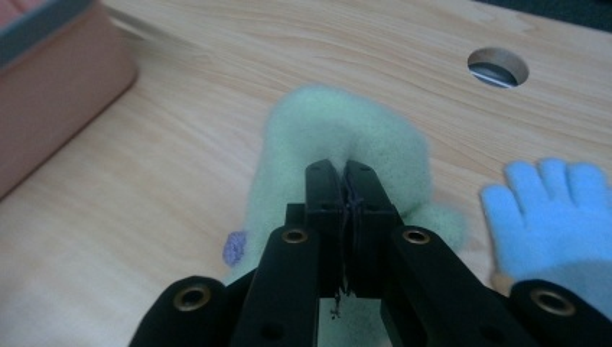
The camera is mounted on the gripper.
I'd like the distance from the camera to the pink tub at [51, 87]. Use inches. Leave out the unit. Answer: 8.6
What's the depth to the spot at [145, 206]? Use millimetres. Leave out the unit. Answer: 219
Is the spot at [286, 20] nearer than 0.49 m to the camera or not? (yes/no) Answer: Yes
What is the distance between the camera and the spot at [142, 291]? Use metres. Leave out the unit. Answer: 0.191
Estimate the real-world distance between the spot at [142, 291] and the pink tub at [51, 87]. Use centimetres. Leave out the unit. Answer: 15.6
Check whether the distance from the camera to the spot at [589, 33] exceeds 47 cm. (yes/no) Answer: No
